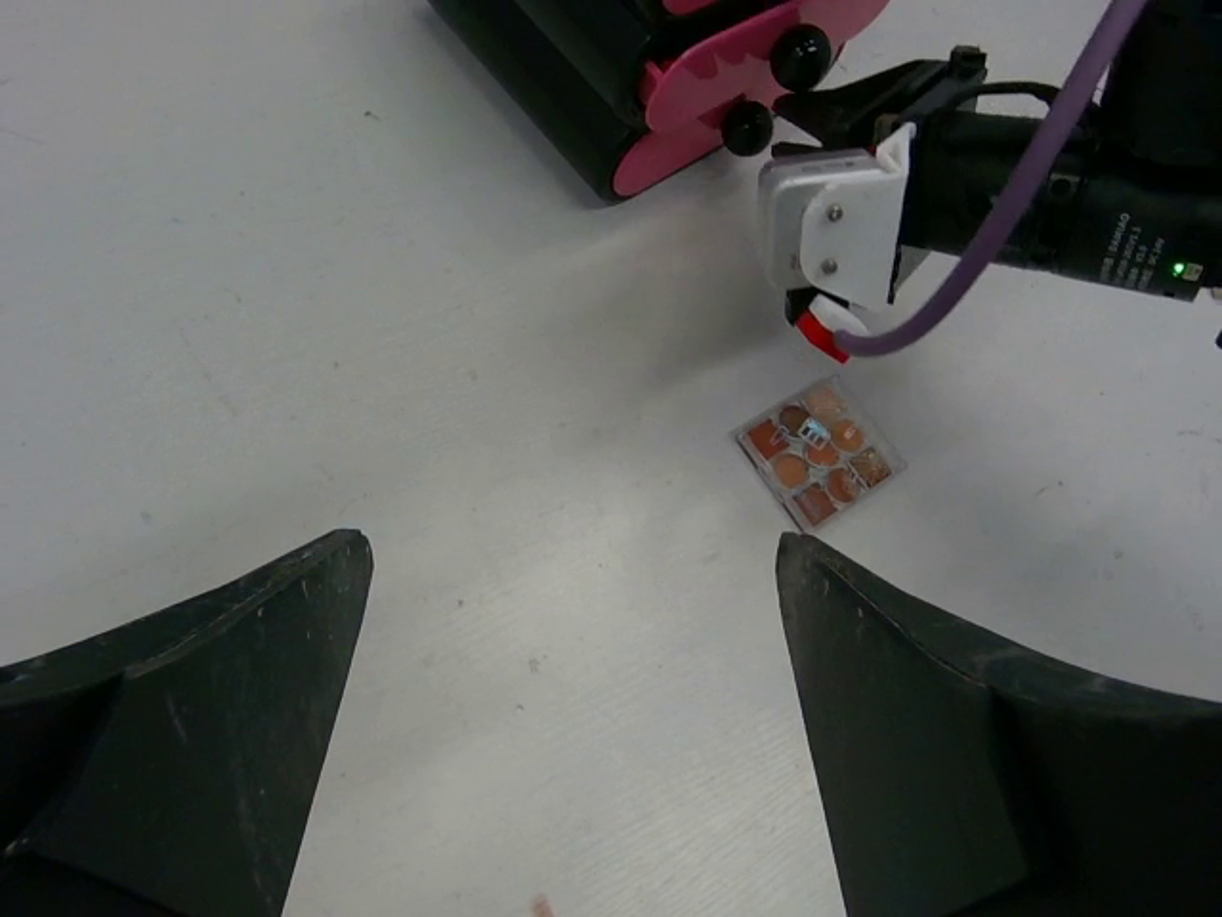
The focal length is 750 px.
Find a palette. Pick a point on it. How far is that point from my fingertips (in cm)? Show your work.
Where the fingertips would meet: at (569, 550), depth ~ 14.9 cm
Palette: at (821, 457), depth ~ 40.4 cm
Forward = object depth - fingertip depth = 40.4 - 14.9 = 25.5 cm
Right of the fingertips ~ 12.7 cm
Down from the fingertips ~ -2.1 cm
Distance = sqrt(forward**2 + right**2 + down**2) = sqrt(25.5**2 + 12.7**2 + (-2.1)**2) = 28.6 cm
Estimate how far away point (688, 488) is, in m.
0.390
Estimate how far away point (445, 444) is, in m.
0.378
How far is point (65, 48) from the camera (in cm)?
42.3
